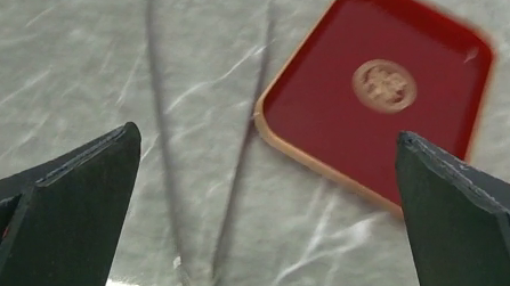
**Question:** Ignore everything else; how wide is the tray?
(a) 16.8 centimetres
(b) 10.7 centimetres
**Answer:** a

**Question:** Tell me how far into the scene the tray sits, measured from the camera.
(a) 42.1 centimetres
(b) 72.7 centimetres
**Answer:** a

